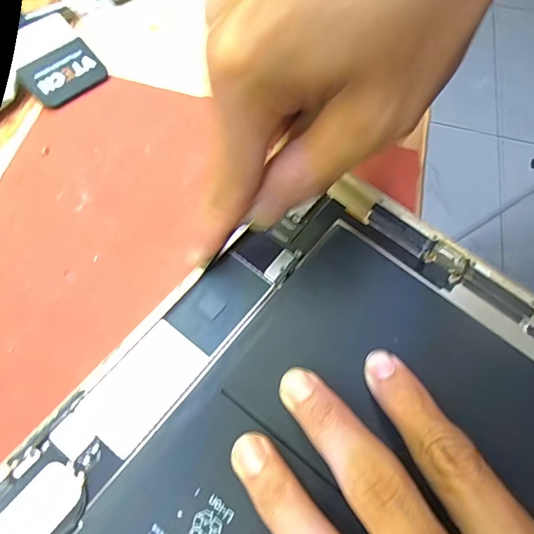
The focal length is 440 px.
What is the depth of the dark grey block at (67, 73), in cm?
22.5
